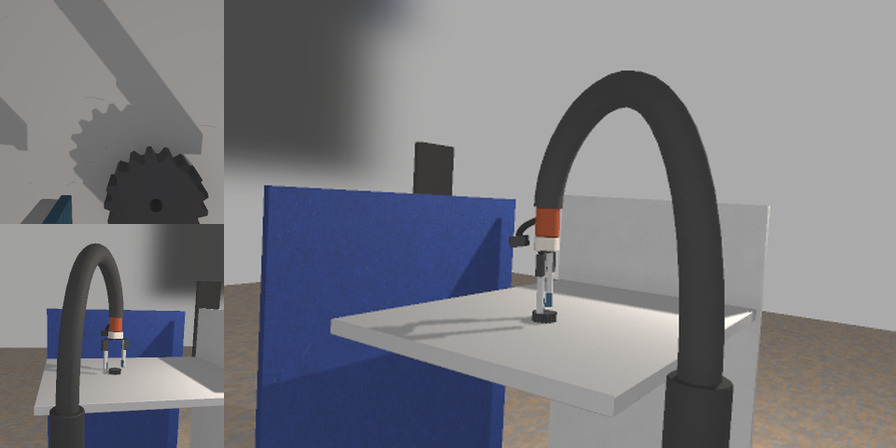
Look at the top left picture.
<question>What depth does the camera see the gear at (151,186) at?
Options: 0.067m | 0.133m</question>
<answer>0.133m</answer>
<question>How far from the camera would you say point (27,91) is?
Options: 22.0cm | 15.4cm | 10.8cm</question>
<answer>15.4cm</answer>
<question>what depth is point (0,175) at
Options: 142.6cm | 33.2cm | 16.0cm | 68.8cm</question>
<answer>16.0cm</answer>
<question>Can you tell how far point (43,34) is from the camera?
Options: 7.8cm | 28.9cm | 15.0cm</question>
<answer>15.0cm</answer>
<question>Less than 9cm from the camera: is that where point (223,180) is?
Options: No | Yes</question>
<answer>No</answer>
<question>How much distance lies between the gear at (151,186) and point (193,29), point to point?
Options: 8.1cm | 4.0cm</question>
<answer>8.1cm</answer>
